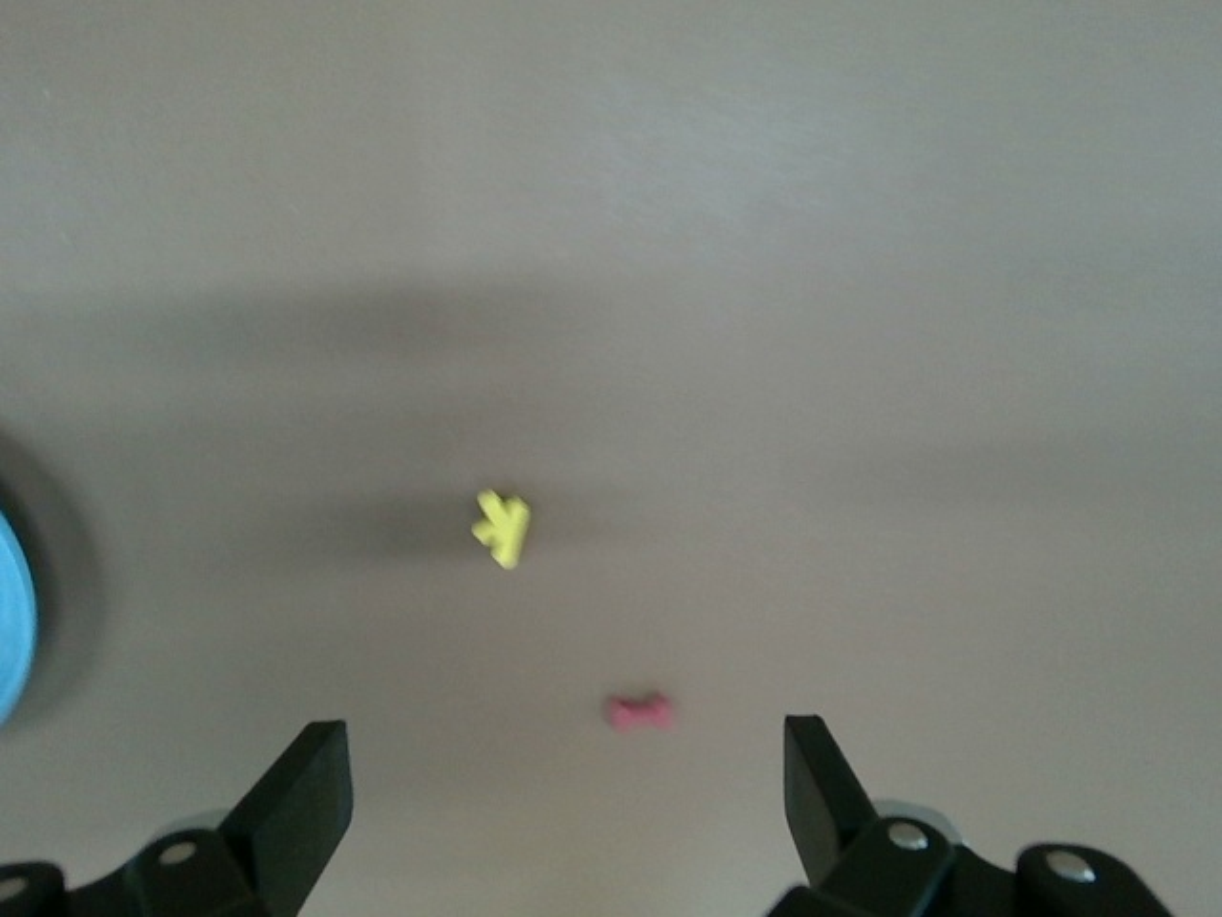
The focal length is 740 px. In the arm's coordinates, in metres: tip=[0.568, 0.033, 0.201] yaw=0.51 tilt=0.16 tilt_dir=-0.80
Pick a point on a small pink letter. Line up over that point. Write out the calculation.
Small pink letter: at (644, 713)
Where the gripper would land: (570, 467)
Error right in the picture ≈ 0.038 m
Error up in the picture ≈ -0.141 m
Picture right, in the arm's axes = (cos(yaw), sin(yaw)) = (cos(0.51), sin(0.51)) = (0.873, 0.488)
Picture up, in the arm's axes = (-sin(yaw), cos(yaw)) = (-0.488, 0.873)
Move = error right × picture right + error up × picture up = 0.038 × (0.873, 0.488) + (-0.141) × (-0.488, 0.873) = (0.102, -0.105) m
Goal = tip + move = (0.568, 0.033) + (0.102, -0.105) = (0.670, -0.072) m
Distance to move = √(0.102² + (-0.105)²) = 0.146 m
Lined up already (within 0.02 m)? 0.146 ≥ 0.02, so no
